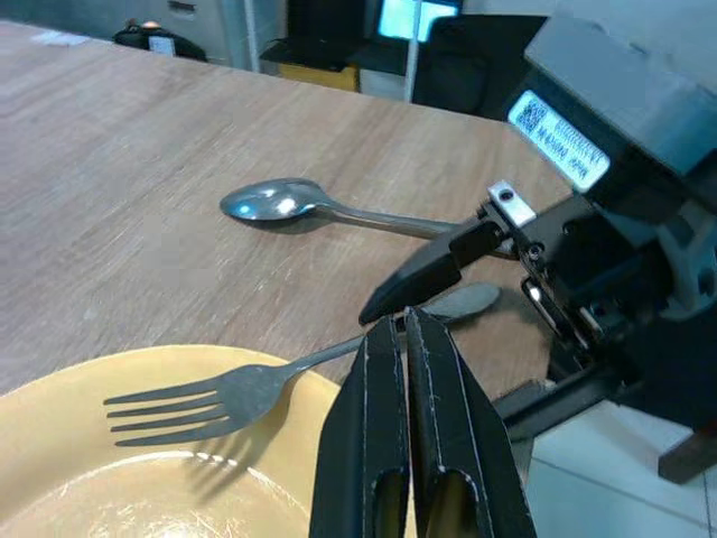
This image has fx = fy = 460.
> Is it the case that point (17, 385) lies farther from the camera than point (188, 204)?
no
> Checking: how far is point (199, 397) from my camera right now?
6.7 in
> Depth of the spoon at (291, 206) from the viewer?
10.2 in
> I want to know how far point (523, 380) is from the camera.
7.5 in
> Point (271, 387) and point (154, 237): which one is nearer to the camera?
point (271, 387)
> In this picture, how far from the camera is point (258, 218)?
10.3 in
